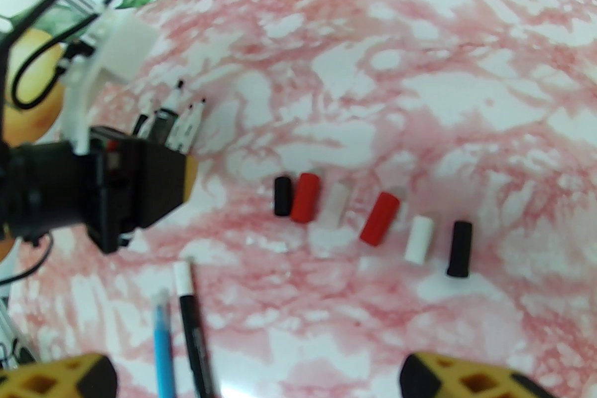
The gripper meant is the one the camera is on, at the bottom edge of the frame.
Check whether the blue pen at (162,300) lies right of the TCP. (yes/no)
No.
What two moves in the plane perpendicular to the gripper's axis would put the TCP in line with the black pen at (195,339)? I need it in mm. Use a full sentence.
Aligning the claw with the black pen at (195,339) in the gripper frame takes 57 mm left and 131 mm down.
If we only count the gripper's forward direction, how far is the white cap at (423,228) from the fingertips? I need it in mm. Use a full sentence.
Moving straight along its axis, the tool tip reaches the level of the white cap at (423,228) after 120 mm.
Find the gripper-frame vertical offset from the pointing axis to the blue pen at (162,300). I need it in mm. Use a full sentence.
The up/down move of the end effector in its own frame that lines it up with the blue pen at (162,300) is 130 mm down.
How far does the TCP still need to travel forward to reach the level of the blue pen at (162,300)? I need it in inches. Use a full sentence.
Depth-wise, along the approach, the blue pen at (162,300) lies in front of the fingers by 7.2 in.
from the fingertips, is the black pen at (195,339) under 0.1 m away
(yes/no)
No.
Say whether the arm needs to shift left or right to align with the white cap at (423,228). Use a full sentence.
Aligning the TCP with the white cap at (423,228) requires a shift to the right.
